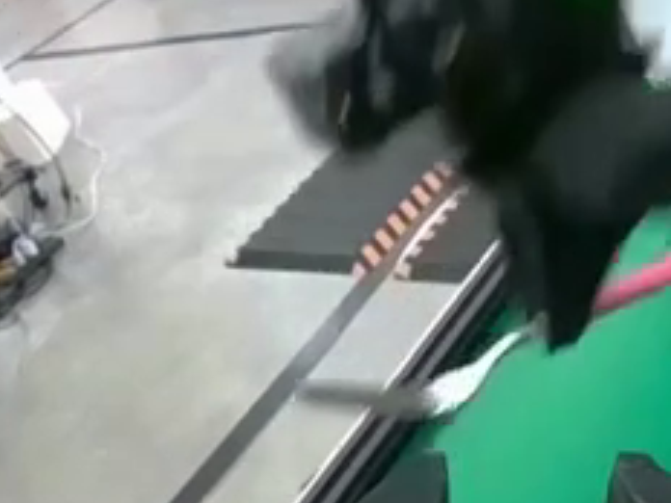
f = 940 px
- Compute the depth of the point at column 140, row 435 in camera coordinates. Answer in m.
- That's 2.127 m.
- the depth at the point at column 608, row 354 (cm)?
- It's roughly 47.5 cm from the lens.
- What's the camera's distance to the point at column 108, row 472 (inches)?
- About 81.4 in.
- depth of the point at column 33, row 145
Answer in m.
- The point at column 33, row 145 sits about 3.511 m away.
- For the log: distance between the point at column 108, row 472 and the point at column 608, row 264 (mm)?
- 1917 mm
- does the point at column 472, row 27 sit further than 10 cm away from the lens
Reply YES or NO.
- YES
